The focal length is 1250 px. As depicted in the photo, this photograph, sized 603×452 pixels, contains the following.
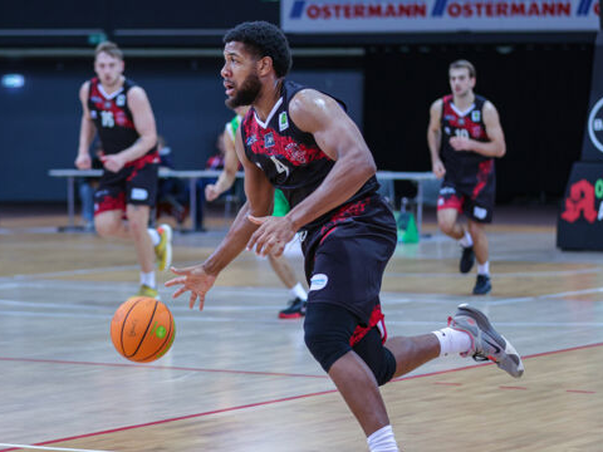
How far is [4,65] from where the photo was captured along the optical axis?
109 feet

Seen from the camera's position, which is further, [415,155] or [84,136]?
[415,155]

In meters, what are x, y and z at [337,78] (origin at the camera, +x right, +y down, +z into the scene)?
(0.93, -3.85, 32.61)

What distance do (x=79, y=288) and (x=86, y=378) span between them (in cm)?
546

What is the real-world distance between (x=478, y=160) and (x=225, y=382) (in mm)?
5686

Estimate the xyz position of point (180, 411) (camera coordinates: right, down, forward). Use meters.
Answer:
(-0.58, 0.89, 5.99)

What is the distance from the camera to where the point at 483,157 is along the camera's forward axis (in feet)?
39.2

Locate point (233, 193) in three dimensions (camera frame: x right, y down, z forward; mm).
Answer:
(-1535, -718, 27982)

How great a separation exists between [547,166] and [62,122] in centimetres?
1293

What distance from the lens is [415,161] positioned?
3264 cm

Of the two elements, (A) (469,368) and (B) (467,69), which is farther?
(B) (467,69)

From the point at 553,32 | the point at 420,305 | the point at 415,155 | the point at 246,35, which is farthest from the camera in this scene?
the point at 415,155

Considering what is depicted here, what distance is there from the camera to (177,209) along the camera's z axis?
22722 mm

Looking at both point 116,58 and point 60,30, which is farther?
point 60,30

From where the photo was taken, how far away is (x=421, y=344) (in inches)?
207

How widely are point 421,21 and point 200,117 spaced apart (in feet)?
26.2

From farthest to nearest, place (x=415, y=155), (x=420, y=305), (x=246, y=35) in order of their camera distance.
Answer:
(x=415, y=155), (x=420, y=305), (x=246, y=35)

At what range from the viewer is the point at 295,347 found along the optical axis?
8274mm

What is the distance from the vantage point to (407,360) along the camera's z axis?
16.7 ft

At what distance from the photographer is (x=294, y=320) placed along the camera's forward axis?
32.0ft

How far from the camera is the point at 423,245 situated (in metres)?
19.0

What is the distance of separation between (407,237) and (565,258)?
12.6ft

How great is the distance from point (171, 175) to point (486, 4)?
9.67 metres
